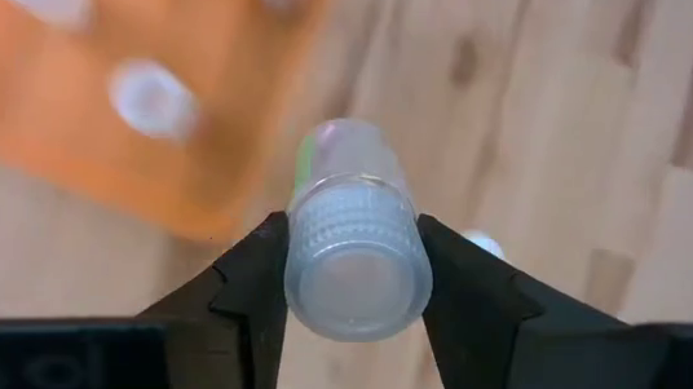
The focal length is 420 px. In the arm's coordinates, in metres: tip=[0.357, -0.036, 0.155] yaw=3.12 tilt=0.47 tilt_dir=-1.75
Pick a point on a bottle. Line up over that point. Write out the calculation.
Bottle: at (357, 273)
Going straight down, the gripper lands at: (357, 238)
Error right in the picture ~ -0.005 m
Error up in the picture ~ -0.005 m
Picture right, in the arm's axes = (cos(yaw), sin(yaw)) = (cos(3.12), sin(3.12)) = (-1.000, 0.022)
Picture up, in the arm's axes = (-sin(yaw), cos(yaw)) = (-0.022, -1.000)
Move = error right * picture right + error up * picture up = -0.005 * (-1.000, 0.022) + (-0.005) * (-0.022, -1.000) = (0.005, 0.005) m
Target = tip + move = (0.357, -0.036) + (0.005, 0.005) = (0.362, -0.031) m
Distance to move = sqrt(0.005**2 + 0.005**2) = 0.007 m
Already lined up (within 0.02 m)? 0.007 < 0.02, so yes
